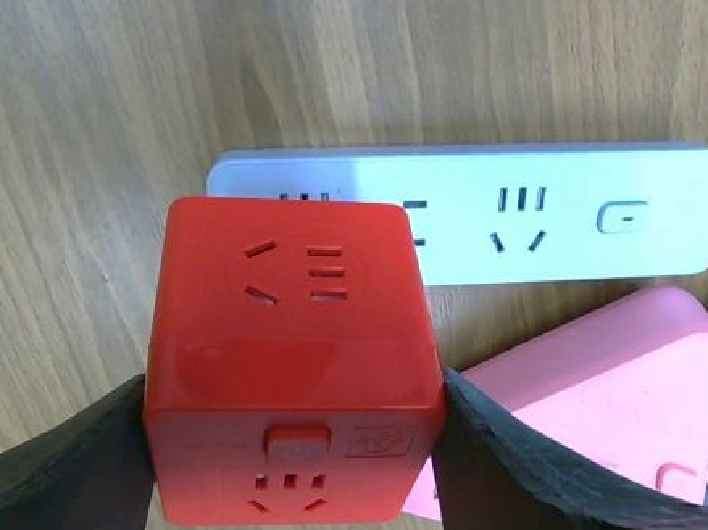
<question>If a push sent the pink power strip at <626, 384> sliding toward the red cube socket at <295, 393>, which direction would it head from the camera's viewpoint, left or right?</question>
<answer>left</answer>
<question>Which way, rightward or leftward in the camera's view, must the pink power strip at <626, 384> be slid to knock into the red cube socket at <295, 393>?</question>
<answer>leftward</answer>
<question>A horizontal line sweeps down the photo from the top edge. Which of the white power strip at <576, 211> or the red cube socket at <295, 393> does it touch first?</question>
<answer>the white power strip</answer>
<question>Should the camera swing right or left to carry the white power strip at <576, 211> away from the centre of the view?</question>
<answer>left</answer>
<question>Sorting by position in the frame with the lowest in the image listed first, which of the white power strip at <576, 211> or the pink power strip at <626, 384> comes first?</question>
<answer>the pink power strip</answer>
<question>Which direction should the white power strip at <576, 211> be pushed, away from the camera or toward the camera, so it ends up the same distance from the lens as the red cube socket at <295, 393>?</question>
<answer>toward the camera</answer>
